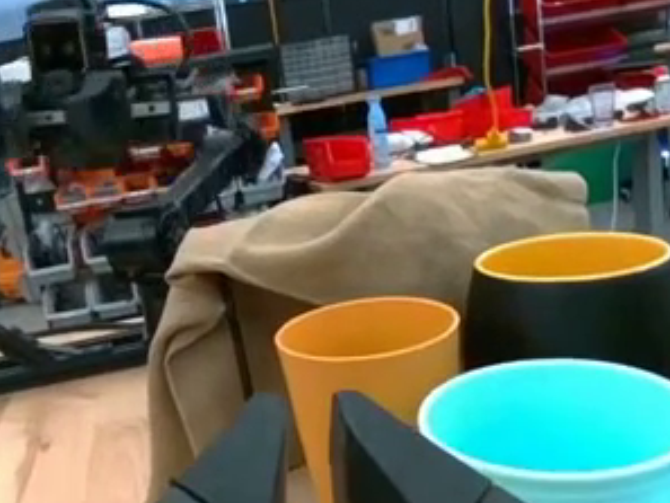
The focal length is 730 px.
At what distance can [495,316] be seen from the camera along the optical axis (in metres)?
0.34

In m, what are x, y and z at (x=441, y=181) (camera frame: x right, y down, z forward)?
(0.057, -0.038, 0.422)

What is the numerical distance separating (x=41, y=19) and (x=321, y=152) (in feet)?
5.85

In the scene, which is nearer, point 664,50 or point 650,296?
point 650,296

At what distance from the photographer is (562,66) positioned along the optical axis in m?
4.25

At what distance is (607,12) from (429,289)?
4.37 metres

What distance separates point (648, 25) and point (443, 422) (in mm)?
4648

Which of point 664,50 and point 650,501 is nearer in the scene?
point 650,501

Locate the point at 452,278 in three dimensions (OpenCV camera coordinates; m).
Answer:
(0.061, 0.015, 0.403)

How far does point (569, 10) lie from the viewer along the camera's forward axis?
4.28 meters

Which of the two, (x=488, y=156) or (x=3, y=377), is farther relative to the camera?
(x=488, y=156)

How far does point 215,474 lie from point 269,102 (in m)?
2.24

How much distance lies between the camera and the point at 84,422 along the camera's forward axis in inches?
23.76

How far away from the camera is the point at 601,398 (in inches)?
10.49

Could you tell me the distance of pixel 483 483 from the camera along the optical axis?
0.07 metres

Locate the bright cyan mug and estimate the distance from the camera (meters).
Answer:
(569, 449), 0.273 meters

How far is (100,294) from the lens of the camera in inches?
84.96

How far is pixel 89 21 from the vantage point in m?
0.57
